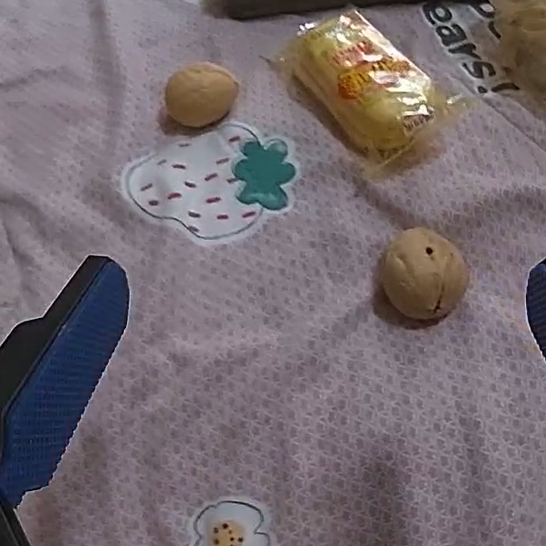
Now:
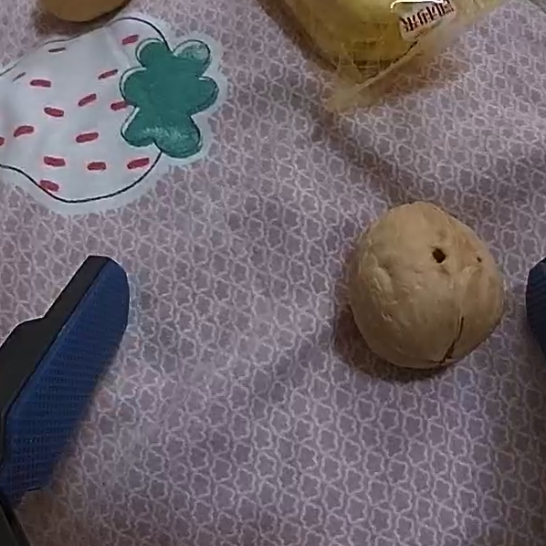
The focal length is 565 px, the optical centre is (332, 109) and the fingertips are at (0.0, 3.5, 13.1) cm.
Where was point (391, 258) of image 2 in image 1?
[403, 253]
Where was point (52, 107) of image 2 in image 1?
[188, 181]
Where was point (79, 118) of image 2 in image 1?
[207, 188]
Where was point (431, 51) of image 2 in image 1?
[423, 141]
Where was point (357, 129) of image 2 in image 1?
[381, 189]
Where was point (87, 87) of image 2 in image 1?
[209, 169]
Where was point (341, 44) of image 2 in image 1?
[369, 140]
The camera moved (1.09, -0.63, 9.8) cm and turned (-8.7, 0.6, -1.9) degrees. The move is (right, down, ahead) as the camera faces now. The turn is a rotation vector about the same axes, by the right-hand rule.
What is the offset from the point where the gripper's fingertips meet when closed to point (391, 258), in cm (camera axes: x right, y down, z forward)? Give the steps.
In image 1: (403, 253)
Lens distortion: small
With the camera's turn undone = (403, 253) rotated by (8.7, -0.6, 1.9) degrees = (392, 166)
Shift in y = 166 - 258 = -92 px
Pixels from centre = 166 - 109 = 57 px
Depth = (focal length * move down - pixels from centre * move ahead) / shift = (565 * (-0.63) - 57 * 9.8) / (-92) = (-355.95 - 558.6) / (-92) = -914.55 / (-92) = 9.9 cm
Right of the camera = (x - centre x) * depth / focal length = (391 - 332) * 9.9 / 565 = 1.0 cm
Down from the camera = (y - centre y) * depth / focal length = (258 - 109) * 9.9 / 565 = 2.6 cm
From the fingertips = (right, down, depth) - fingertips = (1.0, 2.6, 9.9) - (0.0, 3.5, 13.1) = (1.0, -0.9, -3.2) cm
Between the fingers? maybe
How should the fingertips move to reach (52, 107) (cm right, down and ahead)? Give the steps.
In image 1: (188, 181)
Lens distortion: too large to triangulate
Depth ~ 14.0 cm
Right of the camera ~ -7.6 cm
Down from the camera ~ -0.1 cm
From the fingertips = (right, down, depth) - fingertips = (-7.6, -0.1, 14.0) - (0.0, 3.5, 13.1) = (-7.6, -3.6, 0.9) cm
Between the fingers? no
